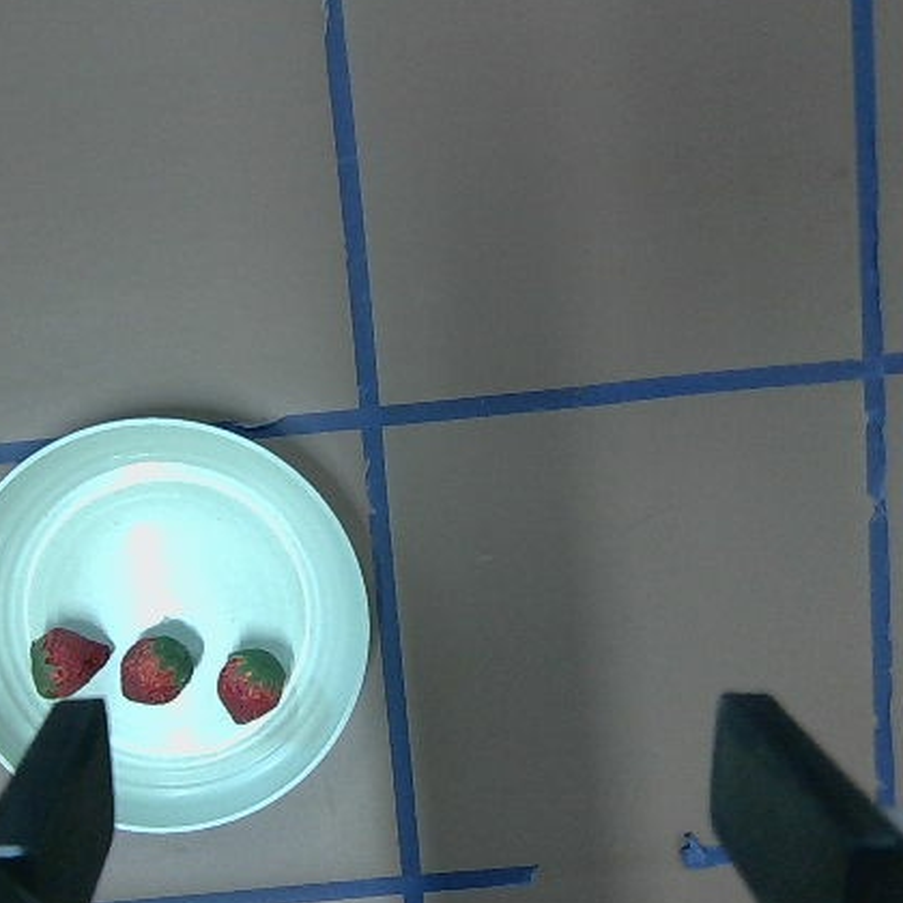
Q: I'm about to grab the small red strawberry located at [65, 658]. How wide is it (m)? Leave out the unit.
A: 0.031
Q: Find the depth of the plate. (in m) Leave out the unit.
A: 0.480
